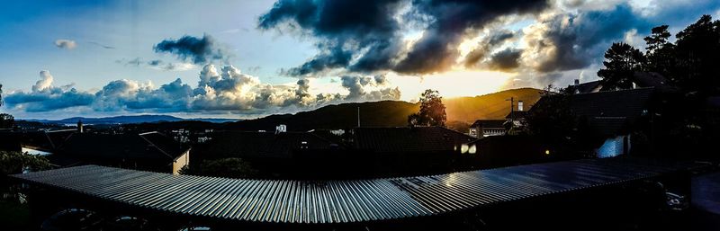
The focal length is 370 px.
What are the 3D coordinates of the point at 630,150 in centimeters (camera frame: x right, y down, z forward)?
(2348, 305, 3198)

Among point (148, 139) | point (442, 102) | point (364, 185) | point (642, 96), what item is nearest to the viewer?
point (364, 185)

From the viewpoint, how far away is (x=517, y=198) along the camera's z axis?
427 inches

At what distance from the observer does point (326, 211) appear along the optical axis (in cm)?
936

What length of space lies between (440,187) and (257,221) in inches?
249

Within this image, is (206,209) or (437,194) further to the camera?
(437,194)

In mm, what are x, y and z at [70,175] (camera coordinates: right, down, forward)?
(-11397, 2375, 14508)

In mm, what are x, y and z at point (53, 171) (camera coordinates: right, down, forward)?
(-13097, 2385, 15742)

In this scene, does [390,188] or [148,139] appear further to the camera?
[148,139]

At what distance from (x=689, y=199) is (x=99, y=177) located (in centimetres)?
2740

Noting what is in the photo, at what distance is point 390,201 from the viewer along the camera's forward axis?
403 inches

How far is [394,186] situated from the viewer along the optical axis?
1253cm

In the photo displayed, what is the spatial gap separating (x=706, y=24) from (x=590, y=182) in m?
50.3

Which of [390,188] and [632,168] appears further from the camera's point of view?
[632,168]

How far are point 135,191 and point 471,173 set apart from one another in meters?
12.2

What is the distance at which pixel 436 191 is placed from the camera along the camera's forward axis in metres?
11.6

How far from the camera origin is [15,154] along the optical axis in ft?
93.5

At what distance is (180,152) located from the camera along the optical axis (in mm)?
51250

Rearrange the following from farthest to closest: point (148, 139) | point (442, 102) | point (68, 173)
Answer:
1. point (442, 102)
2. point (148, 139)
3. point (68, 173)

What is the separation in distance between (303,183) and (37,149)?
5684cm

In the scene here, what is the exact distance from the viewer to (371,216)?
8.81m

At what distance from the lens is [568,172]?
16156 millimetres

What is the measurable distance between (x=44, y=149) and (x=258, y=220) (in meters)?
61.8
